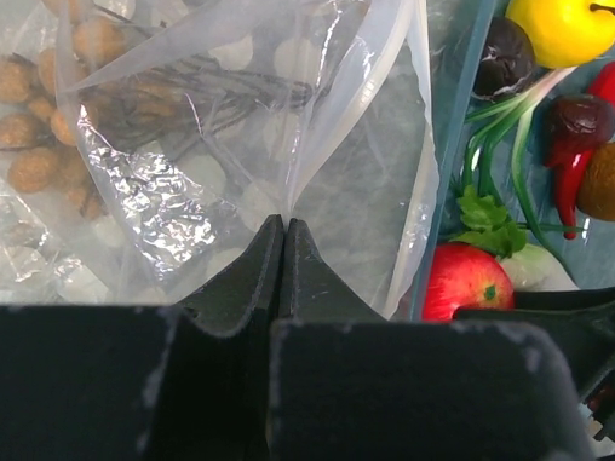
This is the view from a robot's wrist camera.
Query: Is the measured width of the red apple below 40 millimeters? Yes or no?
Result: No.
Query: Which horizontal direction must the red apple itself travel to be centred in the picture?
Result: Left.
